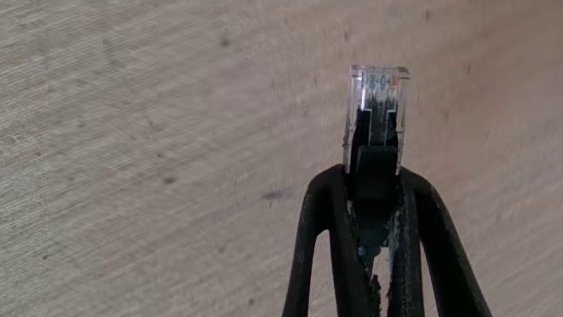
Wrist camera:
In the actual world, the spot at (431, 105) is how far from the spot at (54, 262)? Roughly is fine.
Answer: 0.11 metres
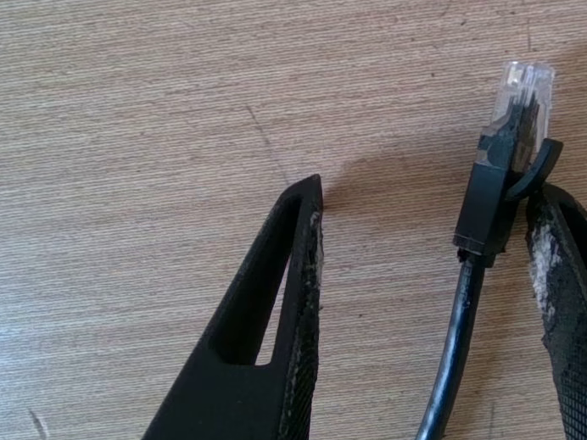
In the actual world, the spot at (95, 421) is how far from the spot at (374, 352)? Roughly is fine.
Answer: 0.08 metres
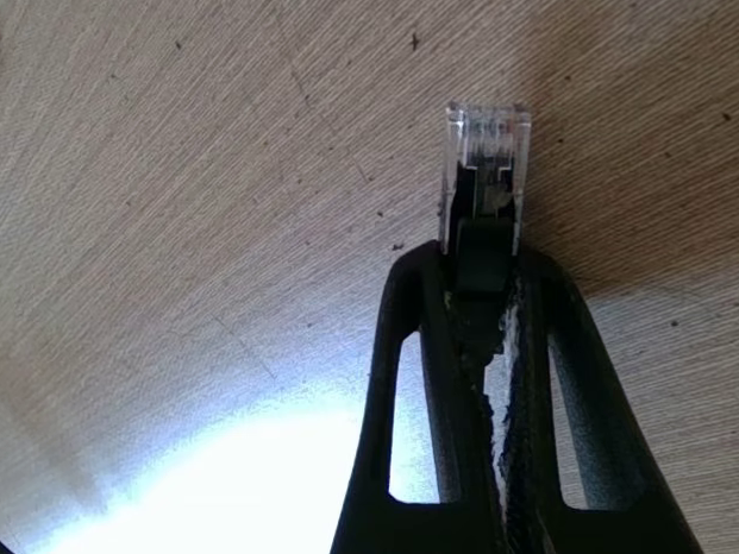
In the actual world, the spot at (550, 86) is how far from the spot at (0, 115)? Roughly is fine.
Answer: 0.16 metres
